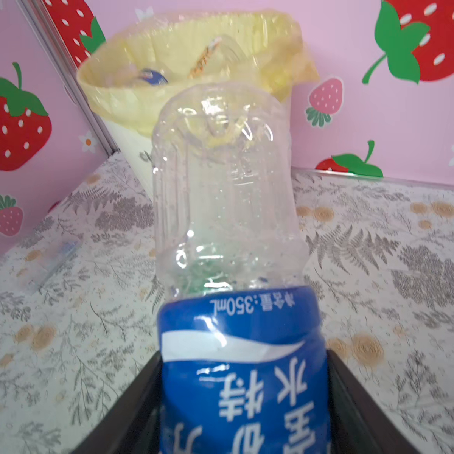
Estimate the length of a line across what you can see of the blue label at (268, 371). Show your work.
Actual span ≈ 4.9 cm
Edges: (162, 373), (326, 370)
Span in pixels = √((326 − 162)² + (373 − 370)²) = 164 px
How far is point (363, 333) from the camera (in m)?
0.35
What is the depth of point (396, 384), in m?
0.31
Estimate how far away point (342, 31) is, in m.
0.43
